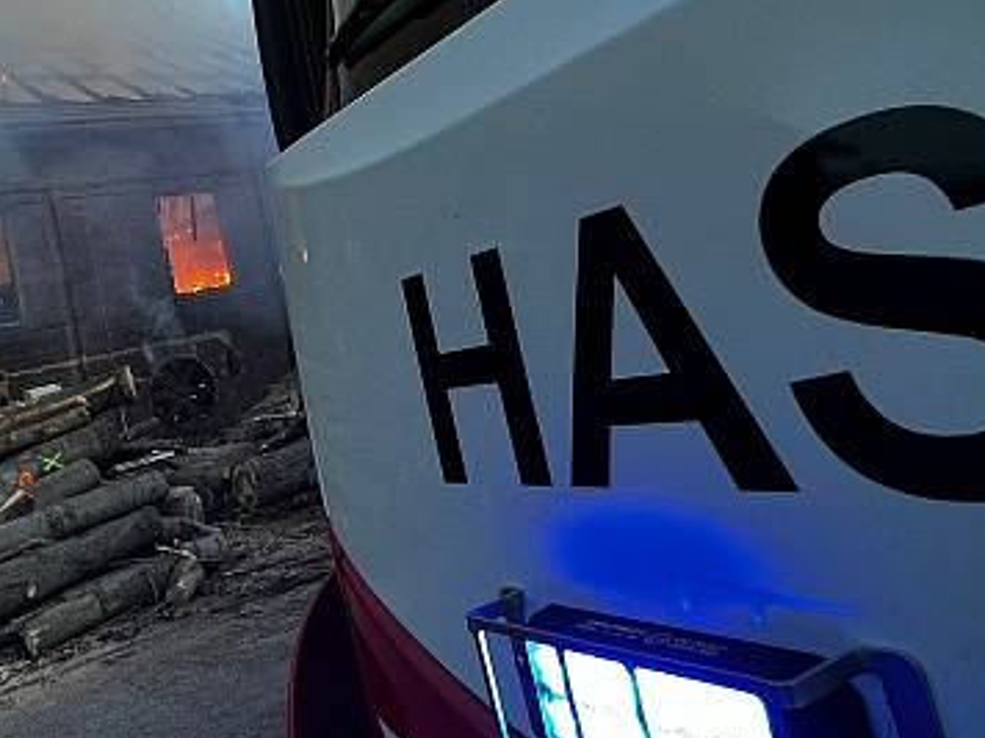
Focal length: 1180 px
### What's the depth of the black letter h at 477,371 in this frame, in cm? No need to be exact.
121

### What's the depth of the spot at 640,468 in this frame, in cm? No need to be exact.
106

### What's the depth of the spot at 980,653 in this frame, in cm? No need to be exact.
87

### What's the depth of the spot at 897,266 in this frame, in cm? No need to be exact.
89

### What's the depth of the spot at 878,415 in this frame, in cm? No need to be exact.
91

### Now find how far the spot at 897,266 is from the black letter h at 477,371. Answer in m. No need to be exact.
0.44

